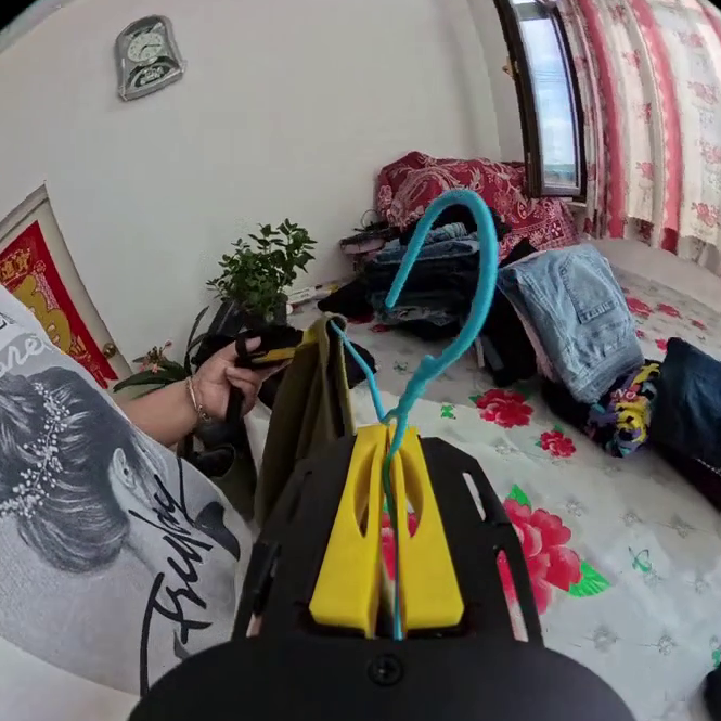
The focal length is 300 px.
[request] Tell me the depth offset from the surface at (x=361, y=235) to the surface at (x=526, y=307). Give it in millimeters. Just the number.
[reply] -879
